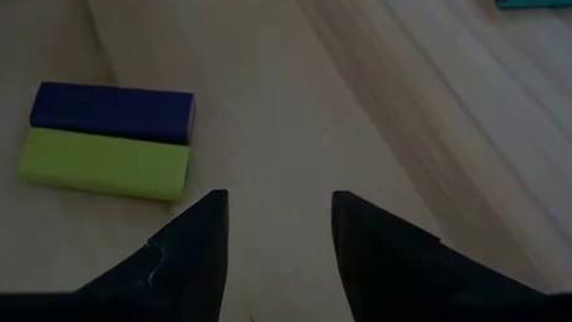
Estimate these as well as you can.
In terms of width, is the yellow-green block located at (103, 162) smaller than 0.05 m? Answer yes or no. Yes.
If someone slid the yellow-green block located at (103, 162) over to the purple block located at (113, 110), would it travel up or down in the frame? up
